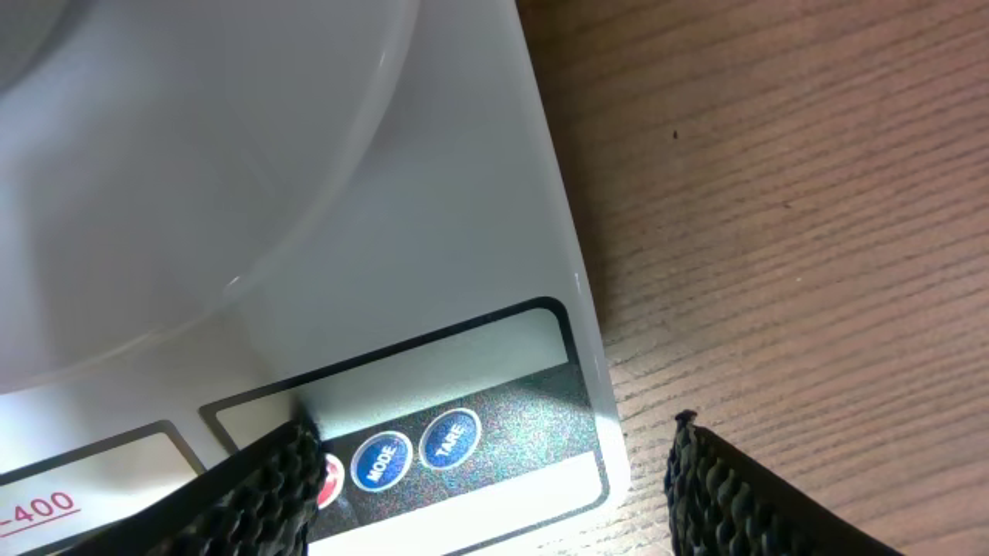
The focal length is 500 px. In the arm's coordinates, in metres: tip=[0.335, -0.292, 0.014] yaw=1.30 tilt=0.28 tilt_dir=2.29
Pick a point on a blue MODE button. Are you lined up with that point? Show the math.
Blue MODE button: pixel (380, 461)
Spot straight below the gripper: (490, 441)
Error right in the picture ≈ -0.022 m
Error up in the picture ≈ -0.004 m
Picture right, in the arm's axes = (cos(yaw), sin(yaw)) = (cos(1.30), sin(1.30)) = (0.267, 0.964)
Picture up, in the arm's axes = (-sin(yaw), cos(yaw)) = (-0.964, 0.267)
Move = error right · picture right + error up · picture up = -0.022 · (0.267, 0.964) + (-0.004) · (-0.964, 0.267) = (-0.002, -0.022) m
New position = tip + move = (0.335, -0.292) + (-0.002, -0.022) = (0.333, -0.314) m
Distance to move = √((-0.002)² + (-0.022)²) = 0.022 m
Lined up (within 0.02 m)? 0.022 ≥ 0.02, so no
